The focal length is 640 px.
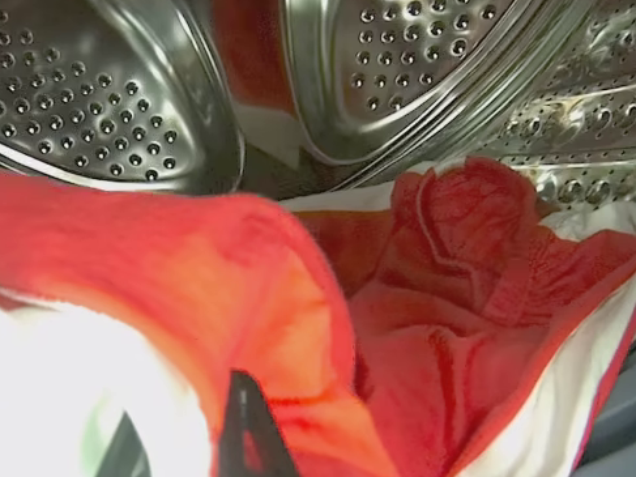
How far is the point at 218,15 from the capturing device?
38.1 cm

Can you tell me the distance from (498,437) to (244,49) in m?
0.286

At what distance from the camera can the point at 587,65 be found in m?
0.399

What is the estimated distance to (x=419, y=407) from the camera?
0.702 ft

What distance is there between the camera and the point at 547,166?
15.38 inches

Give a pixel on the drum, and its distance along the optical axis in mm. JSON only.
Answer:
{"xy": [7, 55], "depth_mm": 386}

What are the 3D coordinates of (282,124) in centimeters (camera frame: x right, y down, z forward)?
(-2.5, -7.6, 43.9)

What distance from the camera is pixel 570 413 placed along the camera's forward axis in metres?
0.191

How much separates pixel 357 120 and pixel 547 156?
0.403ft

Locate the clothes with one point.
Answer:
(216, 264)

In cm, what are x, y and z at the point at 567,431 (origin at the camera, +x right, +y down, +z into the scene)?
(6.9, 5.4, 18.8)

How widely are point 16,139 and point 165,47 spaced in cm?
12.4

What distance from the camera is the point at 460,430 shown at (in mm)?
204

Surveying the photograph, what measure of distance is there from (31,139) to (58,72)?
0.054 metres

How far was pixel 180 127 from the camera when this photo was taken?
1.416 ft

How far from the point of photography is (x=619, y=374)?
20.3 centimetres
